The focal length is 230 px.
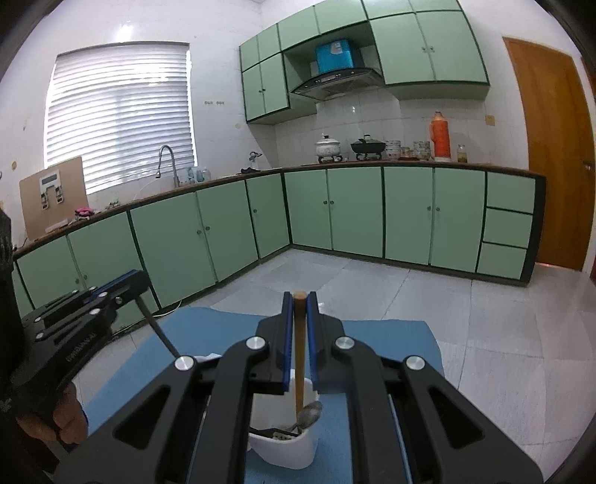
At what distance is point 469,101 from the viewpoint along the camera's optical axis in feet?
3.862

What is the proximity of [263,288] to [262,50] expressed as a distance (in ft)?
7.531

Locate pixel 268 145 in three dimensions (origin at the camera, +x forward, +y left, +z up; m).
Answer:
(2.469, 0.363, 1.149)

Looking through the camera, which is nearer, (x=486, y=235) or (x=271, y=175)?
(x=486, y=235)

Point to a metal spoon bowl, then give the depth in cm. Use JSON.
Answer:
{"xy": [312, 412], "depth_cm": 14.0}

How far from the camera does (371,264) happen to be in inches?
67.32

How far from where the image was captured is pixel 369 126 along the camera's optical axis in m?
1.826

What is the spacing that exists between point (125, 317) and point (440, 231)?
2.116 metres

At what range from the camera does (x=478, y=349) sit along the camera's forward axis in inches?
29.20

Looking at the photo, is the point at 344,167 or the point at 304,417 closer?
the point at 304,417

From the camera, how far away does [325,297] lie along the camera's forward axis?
4.561 ft

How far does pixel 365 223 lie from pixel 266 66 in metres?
1.803

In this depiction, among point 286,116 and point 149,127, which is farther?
point 286,116

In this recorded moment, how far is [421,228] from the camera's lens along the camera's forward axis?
139.2 centimetres

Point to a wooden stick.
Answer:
(299, 357)

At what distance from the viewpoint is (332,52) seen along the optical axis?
1453 mm

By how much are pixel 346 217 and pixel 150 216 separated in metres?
1.389

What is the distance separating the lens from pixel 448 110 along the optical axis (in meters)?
1.333

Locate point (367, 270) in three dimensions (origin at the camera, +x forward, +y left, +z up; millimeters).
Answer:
(1636, -504, -190)
